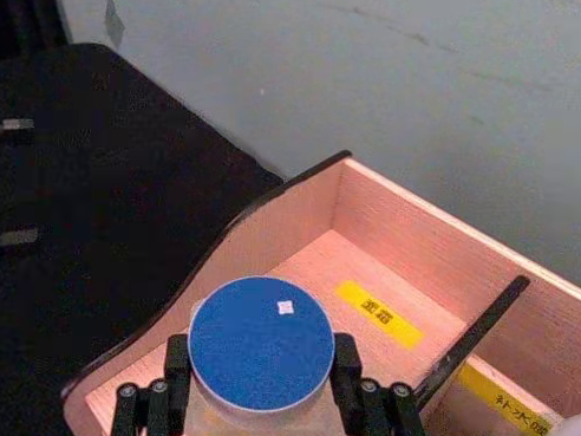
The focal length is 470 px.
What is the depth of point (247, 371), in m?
0.140
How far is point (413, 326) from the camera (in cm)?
24.1
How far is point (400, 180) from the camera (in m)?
0.349
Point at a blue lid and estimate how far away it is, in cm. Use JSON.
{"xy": [261, 337], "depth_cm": 14.6}
